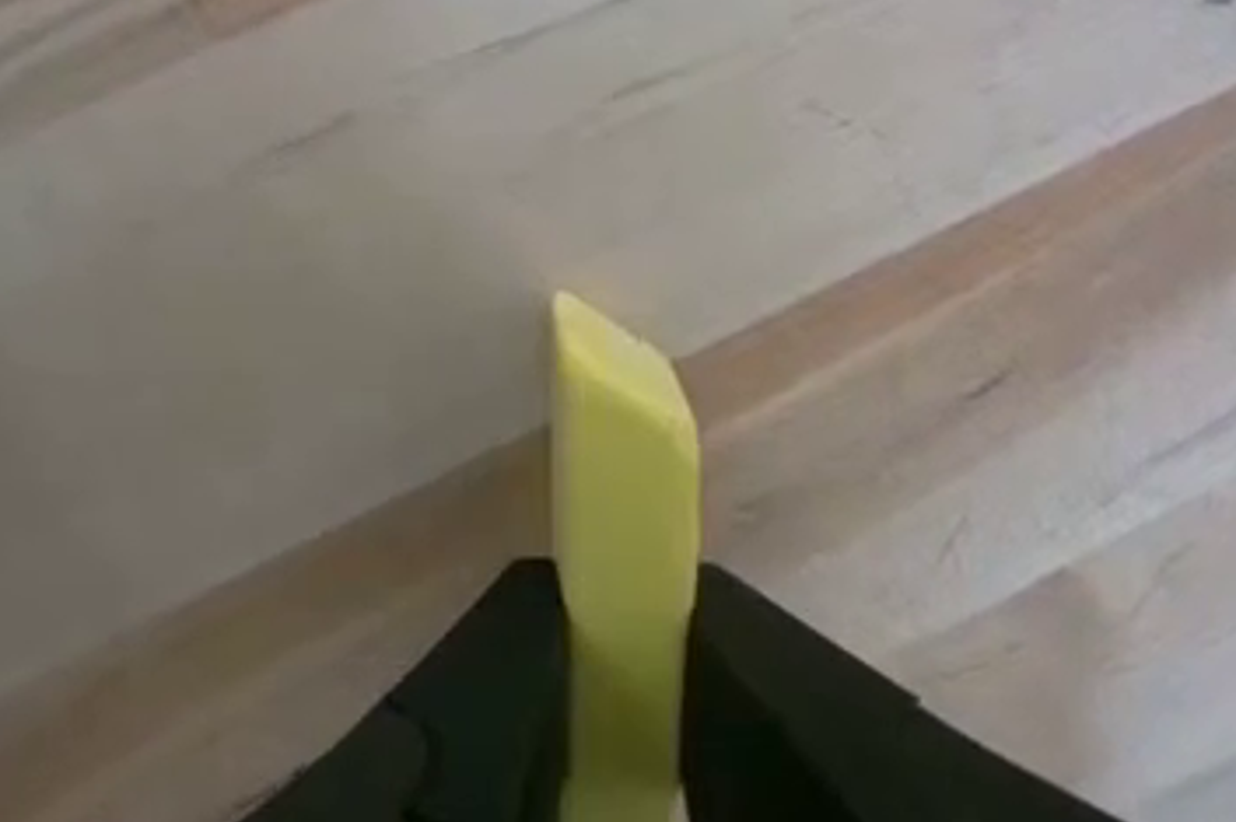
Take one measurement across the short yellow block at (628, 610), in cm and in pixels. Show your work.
Physical size ≈ 1.0 cm
Edge pixels: (565, 610), (691, 610)
Size in pixels = 691 - 565 = 126 px
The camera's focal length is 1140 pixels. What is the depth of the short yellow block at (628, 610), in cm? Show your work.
Distance = focal length × physical size / size in pixels = 1140 × 1.0 / 126 = 9.0 cm
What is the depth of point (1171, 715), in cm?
16.1
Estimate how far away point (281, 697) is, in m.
0.12
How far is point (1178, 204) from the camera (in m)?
0.12
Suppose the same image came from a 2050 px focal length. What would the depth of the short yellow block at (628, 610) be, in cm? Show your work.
Distance = focal length × physical size / size in pixels = 2050 × 1.0 / 126 = 16.3 cm
